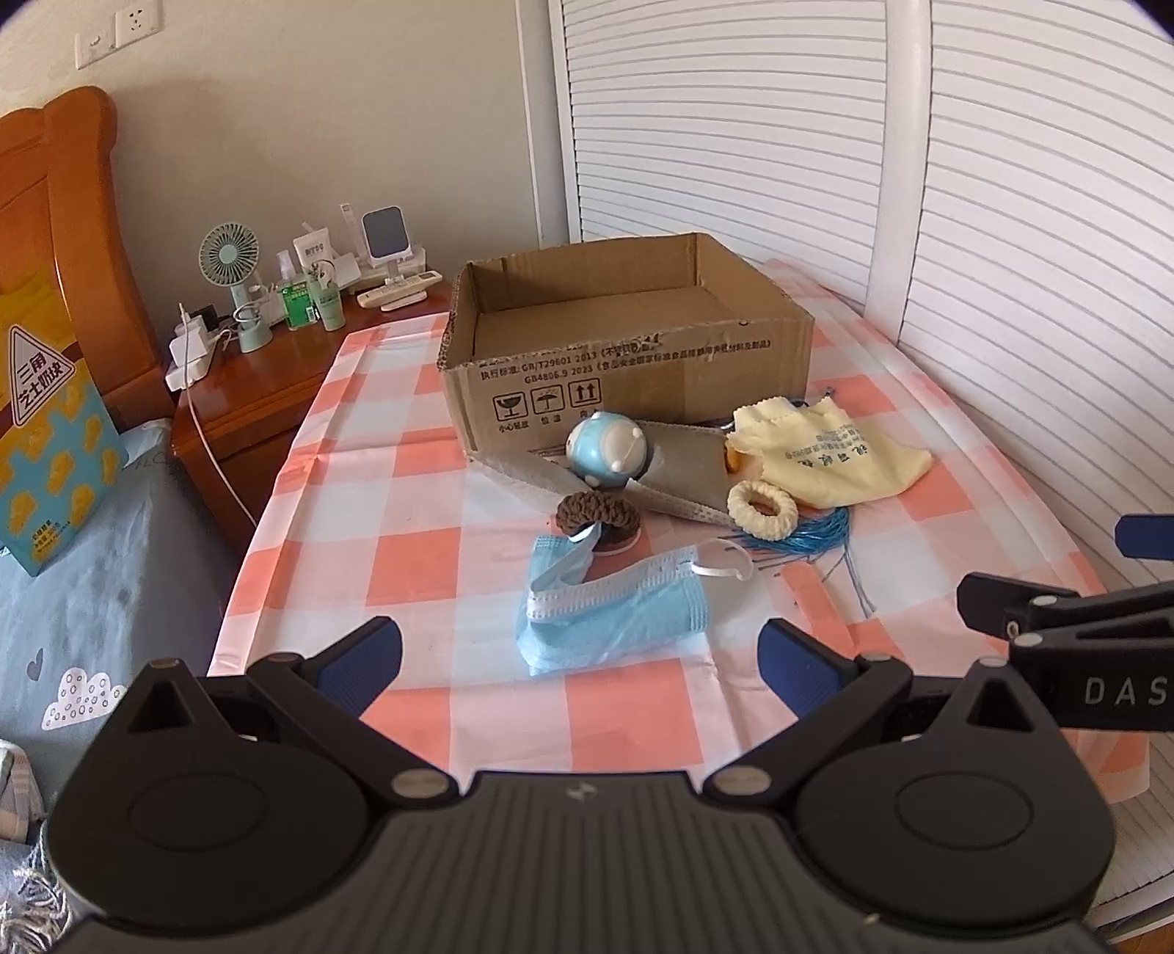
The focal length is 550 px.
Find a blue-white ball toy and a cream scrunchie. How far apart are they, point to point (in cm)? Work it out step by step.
Blue-white ball toy: pixel (607, 448), depth ~ 31.1 cm
Cream scrunchie: pixel (761, 509), depth ~ 31.2 cm
Gap across the image ~ 9.8 cm
Depth gap = 31.2 - 31.1 = 0.1 cm
Total distance = sqrt(gap across the image**2 + depth gap**2) = sqrt(9.8**2 + 0.1**2) = 9.8 cm
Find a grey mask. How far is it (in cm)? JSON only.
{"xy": [676, 470], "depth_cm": 31.9}
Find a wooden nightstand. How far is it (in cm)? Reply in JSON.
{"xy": [294, 368], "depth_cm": 65.1}
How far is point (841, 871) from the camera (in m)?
0.040
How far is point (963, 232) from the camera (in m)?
0.369
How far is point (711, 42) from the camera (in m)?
0.533
